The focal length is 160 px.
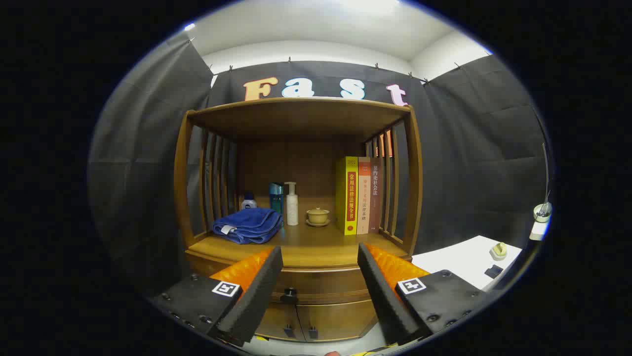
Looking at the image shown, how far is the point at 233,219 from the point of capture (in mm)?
450

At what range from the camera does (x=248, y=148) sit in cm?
68.4

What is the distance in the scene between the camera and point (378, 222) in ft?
1.716

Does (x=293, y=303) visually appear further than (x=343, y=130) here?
No

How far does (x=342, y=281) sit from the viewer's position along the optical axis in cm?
30.0

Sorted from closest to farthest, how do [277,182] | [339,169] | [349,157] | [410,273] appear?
[410,273], [349,157], [339,169], [277,182]

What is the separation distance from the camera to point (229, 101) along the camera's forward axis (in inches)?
35.64

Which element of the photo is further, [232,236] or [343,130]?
[343,130]

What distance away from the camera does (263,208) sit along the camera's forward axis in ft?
1.750

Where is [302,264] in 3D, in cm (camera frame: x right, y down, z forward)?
(-4.0, 20.2, 31.4)

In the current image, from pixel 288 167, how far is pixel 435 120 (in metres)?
1.251

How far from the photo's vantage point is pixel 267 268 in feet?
0.328

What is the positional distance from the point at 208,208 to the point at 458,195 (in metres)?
1.615

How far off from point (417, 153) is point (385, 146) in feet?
0.613

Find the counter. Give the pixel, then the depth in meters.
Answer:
[316,252], 0.383 meters

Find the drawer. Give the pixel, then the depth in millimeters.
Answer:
(316, 286), 297 millimeters

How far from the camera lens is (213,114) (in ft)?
1.102

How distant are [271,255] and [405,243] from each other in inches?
14.15

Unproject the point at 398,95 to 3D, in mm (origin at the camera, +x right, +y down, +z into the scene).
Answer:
(604, -792, 966)
